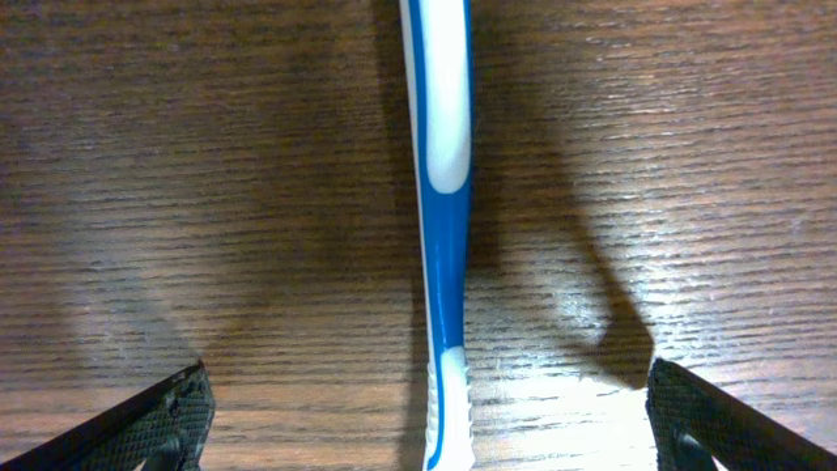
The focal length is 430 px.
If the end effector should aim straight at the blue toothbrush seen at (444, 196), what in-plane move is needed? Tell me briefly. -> Move 0.005 metres right and 0.046 metres up.
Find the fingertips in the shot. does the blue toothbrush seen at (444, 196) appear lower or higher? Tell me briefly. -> In the shot, the blue toothbrush seen at (444, 196) appears higher than the fingertips.
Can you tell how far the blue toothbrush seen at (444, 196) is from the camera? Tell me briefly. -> Roughly 0.074 metres from the viewpoint.
